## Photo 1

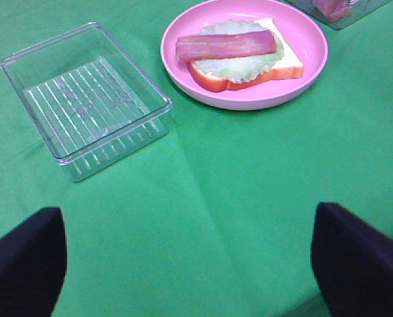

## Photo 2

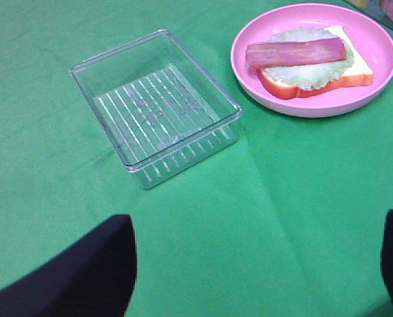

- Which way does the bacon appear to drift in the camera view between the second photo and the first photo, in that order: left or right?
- left
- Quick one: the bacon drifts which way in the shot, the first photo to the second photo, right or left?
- right
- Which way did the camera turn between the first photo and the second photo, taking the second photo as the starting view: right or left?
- right
